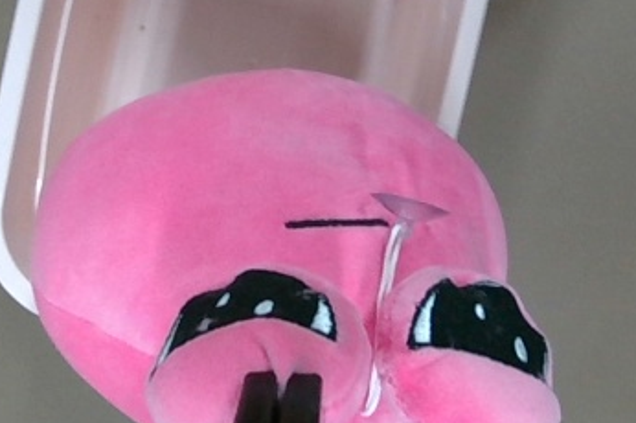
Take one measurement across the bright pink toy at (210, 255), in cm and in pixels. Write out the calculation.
True size ≈ 14.0 cm
Opposite edges: (35, 236), (509, 288)
Size in the image = √((509 - 35)² + (288 - 236)²) = 477 px
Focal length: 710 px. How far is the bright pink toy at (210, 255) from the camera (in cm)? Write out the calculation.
Depth = focal length · true size / size in the image = 710 · 14.0 / 477 = 20.8 cm
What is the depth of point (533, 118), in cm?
52.7
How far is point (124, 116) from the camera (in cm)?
23.0
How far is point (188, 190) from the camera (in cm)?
20.8
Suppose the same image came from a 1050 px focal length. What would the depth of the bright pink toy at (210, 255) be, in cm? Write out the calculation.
Depth = focal length · true size / size in the image = 1050 · 14.0 / 477 = 30.8 cm
